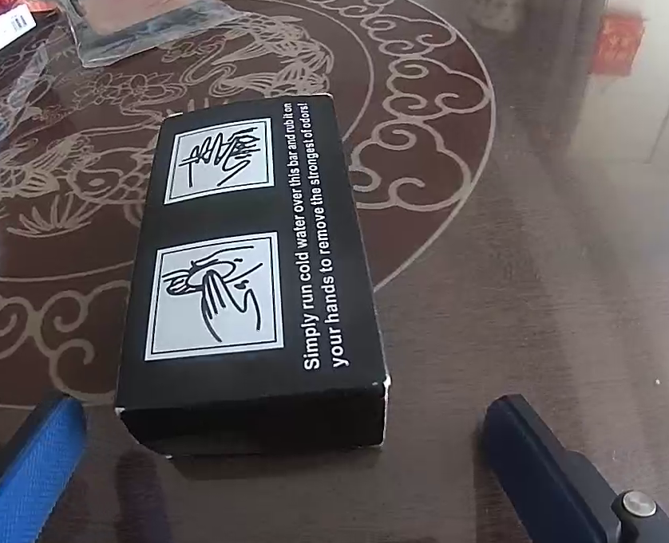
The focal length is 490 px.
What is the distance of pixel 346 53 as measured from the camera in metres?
0.240

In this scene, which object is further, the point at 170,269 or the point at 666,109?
the point at 666,109

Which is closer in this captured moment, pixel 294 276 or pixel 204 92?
pixel 294 276

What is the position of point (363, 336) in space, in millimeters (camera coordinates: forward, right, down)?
(105, 6, 14)

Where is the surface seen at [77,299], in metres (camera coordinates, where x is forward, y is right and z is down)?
(0.156, -0.089, 0.010)

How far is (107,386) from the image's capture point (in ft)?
0.447

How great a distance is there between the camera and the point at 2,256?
0.556ft

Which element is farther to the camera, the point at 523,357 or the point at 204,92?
the point at 204,92

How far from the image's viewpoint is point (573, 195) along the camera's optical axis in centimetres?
17.4

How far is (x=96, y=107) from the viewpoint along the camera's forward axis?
0.227 metres

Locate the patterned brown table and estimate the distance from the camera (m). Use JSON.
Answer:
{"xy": [632, 190], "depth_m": 0.176}

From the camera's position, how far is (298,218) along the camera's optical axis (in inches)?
5.00

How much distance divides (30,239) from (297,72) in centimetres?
14.8

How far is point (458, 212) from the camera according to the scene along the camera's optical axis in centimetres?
17.1

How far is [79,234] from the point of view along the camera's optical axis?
0.570 feet

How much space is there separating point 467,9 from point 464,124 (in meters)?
0.126

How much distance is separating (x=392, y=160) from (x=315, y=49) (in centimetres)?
9.8

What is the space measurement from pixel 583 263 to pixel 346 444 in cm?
10.2

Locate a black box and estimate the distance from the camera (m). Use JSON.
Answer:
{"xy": [257, 269], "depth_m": 0.117}
